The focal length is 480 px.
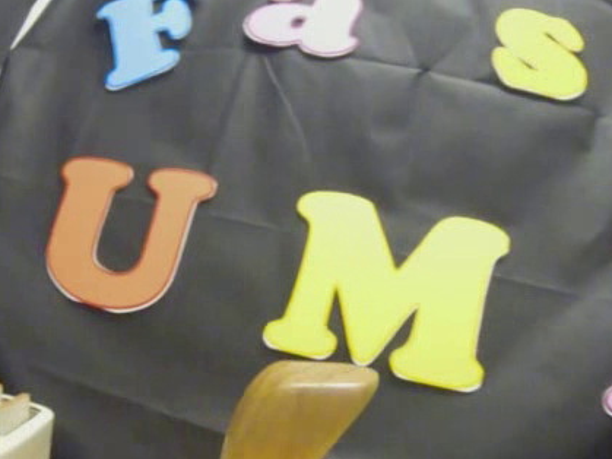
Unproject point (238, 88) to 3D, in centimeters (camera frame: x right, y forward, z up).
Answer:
(-11.3, 81.0, 29.4)

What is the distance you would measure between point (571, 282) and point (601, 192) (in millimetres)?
192

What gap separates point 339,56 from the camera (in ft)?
2.654

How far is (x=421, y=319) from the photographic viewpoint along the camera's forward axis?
0.672 metres

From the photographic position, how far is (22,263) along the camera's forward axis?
2.406 ft

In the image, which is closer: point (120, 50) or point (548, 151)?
point (548, 151)

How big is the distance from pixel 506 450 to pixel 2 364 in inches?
34.33

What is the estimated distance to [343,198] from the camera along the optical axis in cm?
74.3

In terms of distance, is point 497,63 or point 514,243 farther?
point 497,63

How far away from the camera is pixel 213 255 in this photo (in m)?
0.729

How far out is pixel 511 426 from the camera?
1.931 feet

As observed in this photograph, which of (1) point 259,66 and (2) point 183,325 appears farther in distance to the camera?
(1) point 259,66

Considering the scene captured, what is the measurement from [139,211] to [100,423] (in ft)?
1.361

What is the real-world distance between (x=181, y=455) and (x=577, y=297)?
68.9 cm

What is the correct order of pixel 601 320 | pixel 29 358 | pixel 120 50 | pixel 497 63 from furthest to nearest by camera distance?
pixel 120 50 → pixel 497 63 → pixel 29 358 → pixel 601 320

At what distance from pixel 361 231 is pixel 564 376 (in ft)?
1.339

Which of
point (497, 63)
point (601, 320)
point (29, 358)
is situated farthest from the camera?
point (497, 63)

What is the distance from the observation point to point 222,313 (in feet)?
2.301

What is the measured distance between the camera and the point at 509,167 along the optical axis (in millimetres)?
722

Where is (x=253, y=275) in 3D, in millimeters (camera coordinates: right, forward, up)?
(-81, 717, -80)

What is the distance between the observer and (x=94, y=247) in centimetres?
74.0

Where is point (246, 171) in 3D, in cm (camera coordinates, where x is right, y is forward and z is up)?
(-9.7, 76.8, 11.0)

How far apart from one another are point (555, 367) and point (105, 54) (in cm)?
104.6
